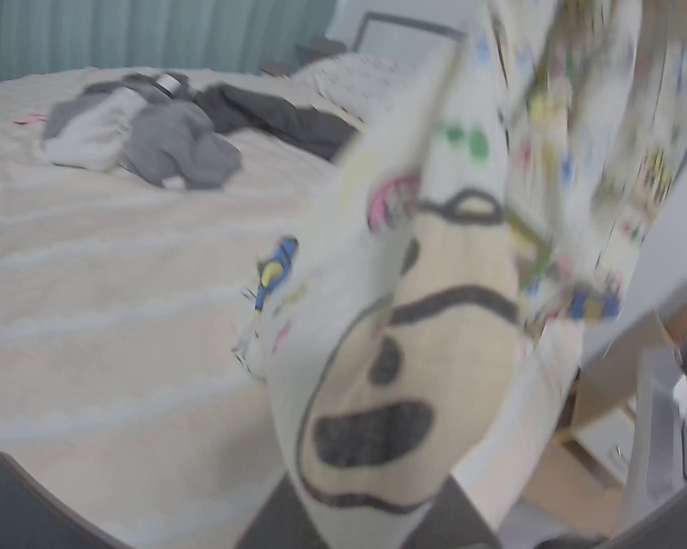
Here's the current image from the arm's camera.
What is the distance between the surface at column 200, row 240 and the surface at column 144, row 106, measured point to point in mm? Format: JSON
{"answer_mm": 227}

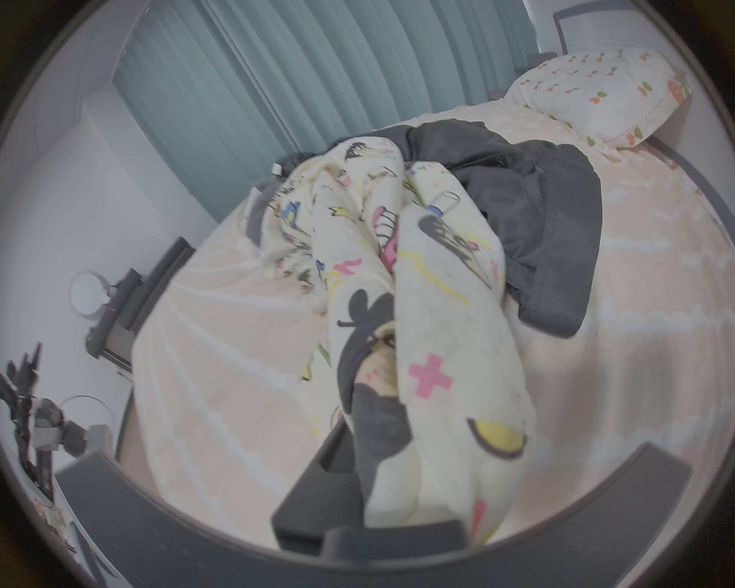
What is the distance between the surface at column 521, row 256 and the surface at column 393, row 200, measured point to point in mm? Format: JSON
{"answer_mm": 100}

